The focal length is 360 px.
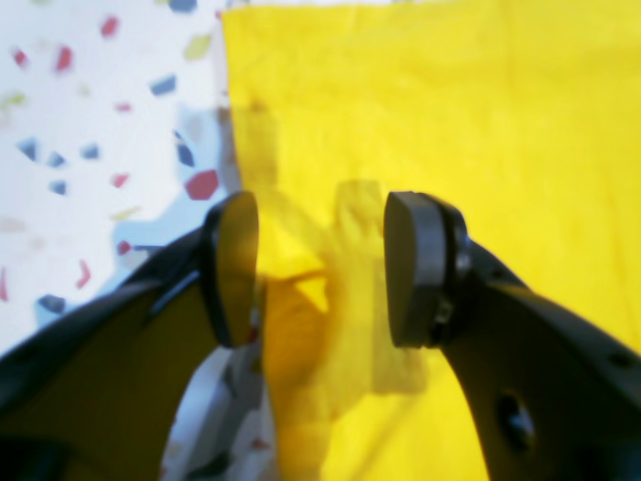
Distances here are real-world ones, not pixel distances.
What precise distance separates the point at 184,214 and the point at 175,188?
0.040 ft

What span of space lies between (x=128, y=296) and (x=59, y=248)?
111mm

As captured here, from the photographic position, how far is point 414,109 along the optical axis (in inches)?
6.07

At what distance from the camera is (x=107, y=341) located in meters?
0.062

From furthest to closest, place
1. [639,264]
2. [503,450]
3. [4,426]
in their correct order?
[639,264] → [503,450] → [4,426]

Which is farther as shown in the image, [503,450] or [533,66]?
[533,66]

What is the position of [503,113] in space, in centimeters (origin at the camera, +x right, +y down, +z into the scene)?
(7.7, -5.4, 15.1)

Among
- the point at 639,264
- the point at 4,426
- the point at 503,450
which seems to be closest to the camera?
the point at 4,426

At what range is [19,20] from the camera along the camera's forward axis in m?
0.167

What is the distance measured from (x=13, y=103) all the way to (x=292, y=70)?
0.407 feet

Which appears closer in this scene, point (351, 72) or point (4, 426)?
point (4, 426)

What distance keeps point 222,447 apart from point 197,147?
0.123 m

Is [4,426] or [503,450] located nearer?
[4,426]

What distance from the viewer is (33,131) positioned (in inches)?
6.32

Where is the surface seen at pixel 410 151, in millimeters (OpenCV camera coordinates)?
(38, -38, 153)

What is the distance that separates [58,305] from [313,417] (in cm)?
11.4

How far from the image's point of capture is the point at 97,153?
0.158 meters

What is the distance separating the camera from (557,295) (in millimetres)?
143

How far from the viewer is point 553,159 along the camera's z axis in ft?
0.486

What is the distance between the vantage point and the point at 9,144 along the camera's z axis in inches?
6.31

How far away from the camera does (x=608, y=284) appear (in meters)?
0.142

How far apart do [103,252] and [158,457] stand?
4.07 inches

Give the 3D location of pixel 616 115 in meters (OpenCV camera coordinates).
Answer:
(0.125, -0.052, 0.148)
